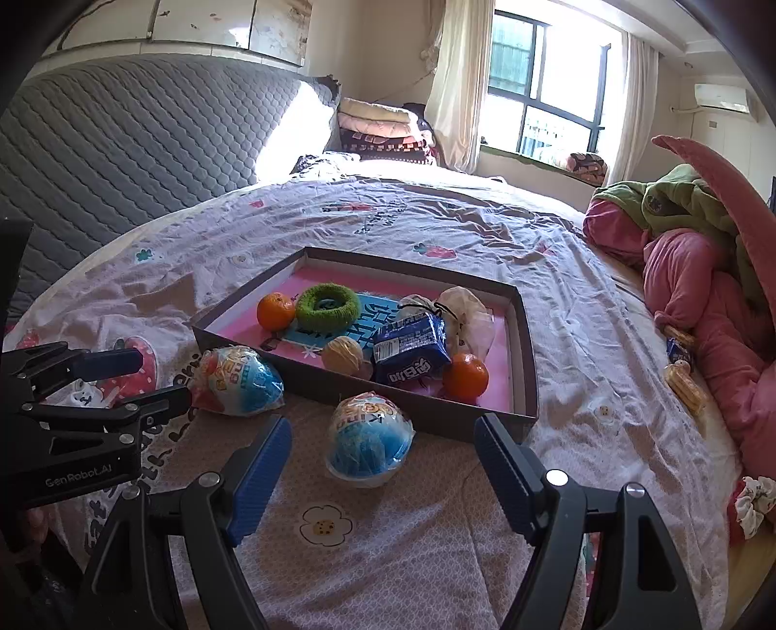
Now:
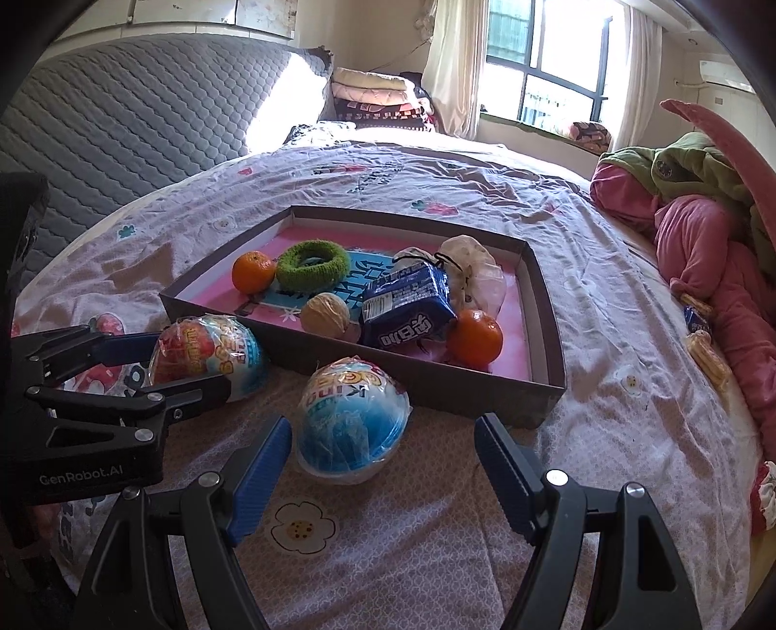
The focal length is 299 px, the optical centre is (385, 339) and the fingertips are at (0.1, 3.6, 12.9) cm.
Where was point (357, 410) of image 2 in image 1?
[377, 432]
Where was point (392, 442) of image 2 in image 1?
[401, 456]
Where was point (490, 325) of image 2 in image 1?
[478, 367]
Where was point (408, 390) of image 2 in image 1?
[412, 419]
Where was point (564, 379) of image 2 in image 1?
[537, 411]
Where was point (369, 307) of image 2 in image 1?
[379, 350]
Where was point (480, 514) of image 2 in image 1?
[467, 516]
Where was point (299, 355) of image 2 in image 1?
[320, 388]
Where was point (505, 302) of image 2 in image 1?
[493, 344]
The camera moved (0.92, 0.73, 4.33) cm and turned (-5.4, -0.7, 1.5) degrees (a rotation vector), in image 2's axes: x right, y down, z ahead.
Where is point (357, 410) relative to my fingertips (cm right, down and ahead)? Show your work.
Same point in image 1: (377, 432)
Lens distortion: small
With the camera's turn undone = (377, 432) rotated by (5.4, 0.7, -1.5) degrees = (383, 402)
Parallax in x = 383 − 357 = 26 px
Pixels from centre = 383 − 385 = -2 px
Depth = (focal length × move right − pixels from centre × move ahead) ÷ parallax = (299 × 0.92 − (-2) × 4.33) ÷ 26 = (275.08 − (-8.66)) ÷ 26 = 283.74 ÷ 26 = 10.9 cm
Right of the camera = (x − centre x) × depth ÷ focal length = (357 − 385) × 10.9 ÷ 299 = -1.0 cm
Down from the camera = (y − centre y) × depth ÷ focal length = (410 − 339) × 10.9 ÷ 299 = 2.6 cm
Offset = (right, down, depth) − fingertips = (-1.0, 2.6, 10.9) − (0.1, 3.6, 12.9) = (-1.1, -1.0, -2.0) cm
Is that point where the fingertips would close? maybe
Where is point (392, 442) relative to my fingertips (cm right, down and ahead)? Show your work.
Same point in image 1: (401, 456)
Lens distortion: too large to triangulate
Estimated depth ≈ 11.2 cm
Right of the camera = (x − centre x) × depth ÷ focal length = (392 − 385) × 11.2 ÷ 299 = 0.3 cm
Down from the camera = (y − centre y) × depth ÷ focal length = (442 − 339) × 11.2 ÷ 299 = 3.9 cm
Offset = (right, down, depth) − fingertips = (0.3, 3.9, 11.2) − (0.1, 3.6, 12.9) = (0.2, 0.3, -1.7) cm
Is that point where the fingertips would close? yes
